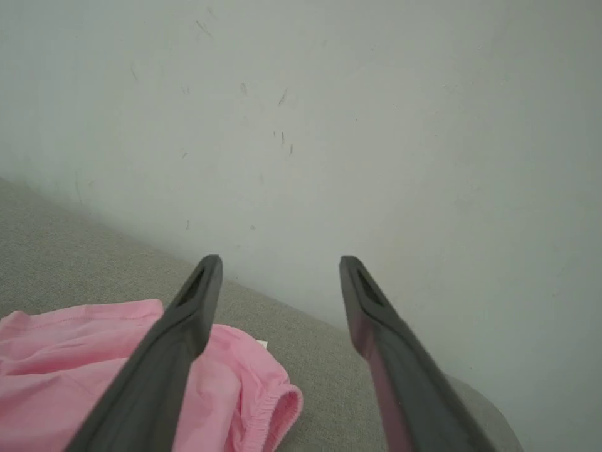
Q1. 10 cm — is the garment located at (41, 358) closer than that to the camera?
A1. No.

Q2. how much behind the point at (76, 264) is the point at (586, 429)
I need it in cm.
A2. 17.0

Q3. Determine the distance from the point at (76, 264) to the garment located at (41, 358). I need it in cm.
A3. 17.5

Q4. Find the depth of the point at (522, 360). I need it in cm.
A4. 50.9

